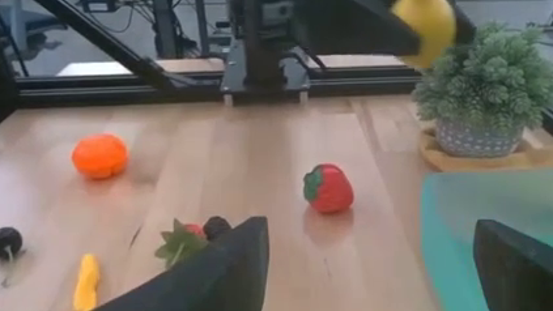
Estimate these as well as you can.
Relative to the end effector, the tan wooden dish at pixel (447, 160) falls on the right.
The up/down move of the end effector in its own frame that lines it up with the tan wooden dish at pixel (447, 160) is 9 centimeters down.
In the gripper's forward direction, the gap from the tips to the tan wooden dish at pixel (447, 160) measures 34 centimeters.
